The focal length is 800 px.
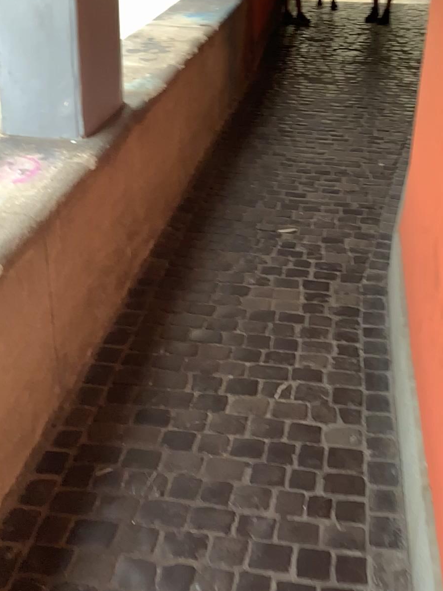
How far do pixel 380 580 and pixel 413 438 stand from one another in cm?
37

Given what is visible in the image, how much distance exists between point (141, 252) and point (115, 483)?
1.23 metres

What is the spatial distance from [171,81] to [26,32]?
1.08m

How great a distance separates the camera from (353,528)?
1946mm

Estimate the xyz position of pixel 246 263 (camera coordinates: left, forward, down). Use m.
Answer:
(-0.10, 3.23, -0.13)

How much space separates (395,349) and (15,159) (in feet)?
4.45

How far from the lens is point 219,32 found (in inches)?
182

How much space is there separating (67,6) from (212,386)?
125cm

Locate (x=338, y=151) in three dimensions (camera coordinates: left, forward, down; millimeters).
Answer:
(-679, 4578, -828)

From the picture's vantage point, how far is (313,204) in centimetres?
384

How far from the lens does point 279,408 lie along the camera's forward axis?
2.37 metres

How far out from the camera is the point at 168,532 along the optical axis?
6.36 feet

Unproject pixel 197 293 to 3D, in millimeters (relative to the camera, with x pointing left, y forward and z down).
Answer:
(89, 2999, -7)

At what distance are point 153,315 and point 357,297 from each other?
2.52ft

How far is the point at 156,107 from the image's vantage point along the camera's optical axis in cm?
326

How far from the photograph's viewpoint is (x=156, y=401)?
2.40 meters

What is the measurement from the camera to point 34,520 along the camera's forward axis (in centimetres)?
197

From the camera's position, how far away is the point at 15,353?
6.55ft
